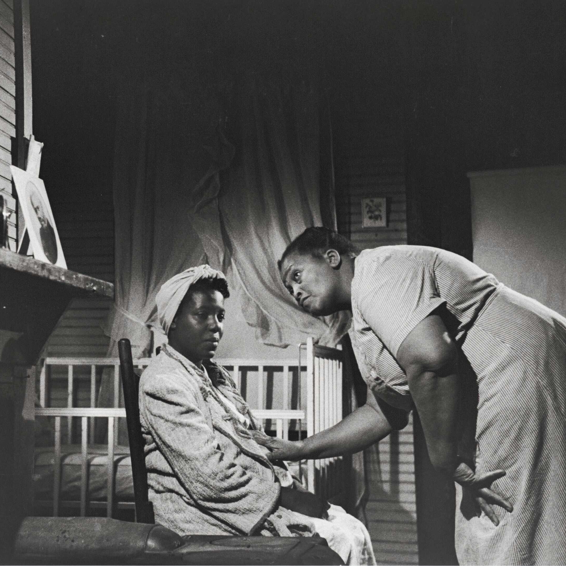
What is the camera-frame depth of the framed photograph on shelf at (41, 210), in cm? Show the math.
Opposite edges: (10, 166), (65, 268)
Actual span across the line of sight ≈ 38.3 cm
Apparent span = √((65 − 10)² + (268 − 166)²) = 116 px
Focal length ≈ 680 px
Depth = focal length × actual span / apparent span = 680 × 38.3 / 116 = 224.5 cm
